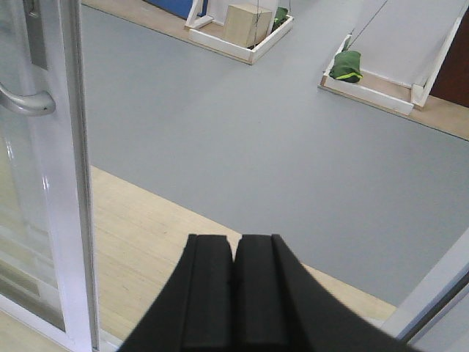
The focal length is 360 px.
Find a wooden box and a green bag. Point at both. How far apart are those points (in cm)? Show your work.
Wooden box: at (248, 22), depth ~ 256.0 cm
Green bag: at (346, 66), depth ~ 248.1 cm
Difference in the image plane ~ 73.6 cm
Depth difference = 256.0 - 248.1 = 7.9 cm
Distance = sqrt(difference in the image plane**2 + depth difference**2) = sqrt(73.6**2 + 7.9**2) = 74.0 cm
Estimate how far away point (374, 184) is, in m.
1.788
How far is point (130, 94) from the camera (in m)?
2.023
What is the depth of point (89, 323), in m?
0.822
